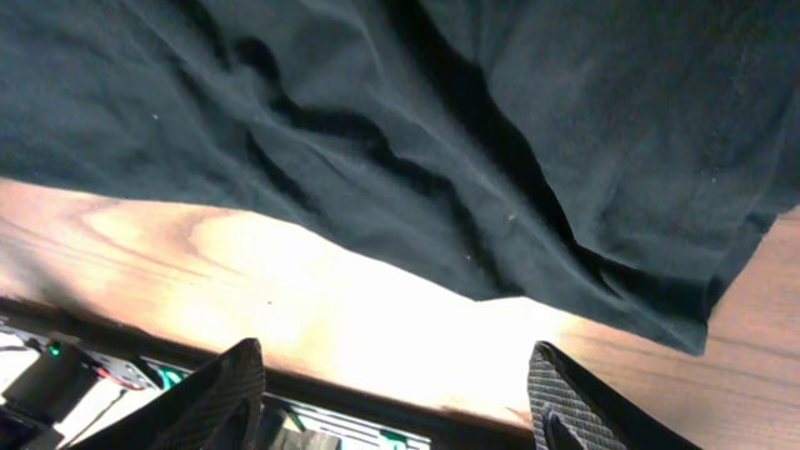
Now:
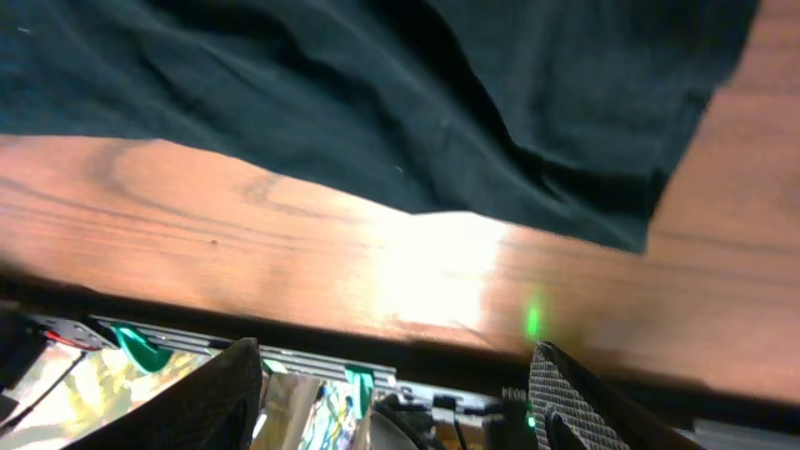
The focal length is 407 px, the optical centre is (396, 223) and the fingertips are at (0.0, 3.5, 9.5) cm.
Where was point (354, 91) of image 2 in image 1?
[433, 187]
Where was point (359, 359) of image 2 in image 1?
[394, 425]
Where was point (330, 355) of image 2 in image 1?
[365, 419]
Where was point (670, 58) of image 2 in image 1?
[735, 186]
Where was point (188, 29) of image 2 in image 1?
[295, 126]
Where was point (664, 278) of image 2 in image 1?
[712, 377]
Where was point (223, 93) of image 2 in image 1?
[315, 179]
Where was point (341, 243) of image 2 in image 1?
[396, 315]
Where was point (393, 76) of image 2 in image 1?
[470, 177]
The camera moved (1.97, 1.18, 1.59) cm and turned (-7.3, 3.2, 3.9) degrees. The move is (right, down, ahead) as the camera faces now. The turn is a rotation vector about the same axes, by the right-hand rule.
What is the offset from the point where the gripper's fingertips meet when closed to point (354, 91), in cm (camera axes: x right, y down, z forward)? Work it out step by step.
In image 1: (433, 187)
Lens distortion: small
Without the rotation = (433, 187) rotated by (7.3, -3.2, -3.9) degrees = (406, 132)
Parallax in x = 406 − 354 = 52 px
Pixels from centre = 406 − 396 = 10 px
Depth = (focal length × move right − pixels from centre × move ahead) / parallax = (407 × 1.97 − 10 × 1.59) / 52 = (801.79 − 15.9) / 52 = 785.89 / 52 = 15.1 cm
Right of the camera = (x − centre x) × depth / focal length = (354 − 396) × 15.1 / 407 = -1.6 cm
Down from the camera = (y − centre y) × depth / focal length = (91 − 223) × 15.1 / 407 = -4.9 cm
From the fingertips = (right, down, depth) − fingertips = (-1.6, -4.9, 15.1) − (0.0, 3.5, 9.5) = (-1.6, -8.4, 5.6) cm
Would closing now pinch that exact spot? no
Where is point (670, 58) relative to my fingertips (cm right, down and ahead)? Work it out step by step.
In image 1: (735, 186)
Lens distortion: small
Without the rotation = (735, 186) rotated by (7.3, -3.2, -3.9) degrees = (700, 114)
Parallax in y = 114 − 58 = 56 px
Pixels from centre = 114 − 223 = -109 px
Depth = (focal length × move down − pixels from centre × move ahead) / parallax = (407 × 1.18 − (-109) × 1.59) / 56 = (480.26 − (-173.31)) / 56 = 653.57 / 56 = 11.7 cm
Right of the camera = (x − centre x) × depth / focal length = (670 − 396) × 11.7 / 407 = 7.9 cm
Down from the camera = (y − centre y) × depth / focal length = (58 − 223) × 11.7 / 407 = -4.7 cm
From the fingertips = (right, down, depth) − fingertips = (7.9, -4.7, 11.7) − (0.0, 3.5, 9.5) = (7.9, -8.2, 2.2) cm
Would closing now pinch that exact spot? no
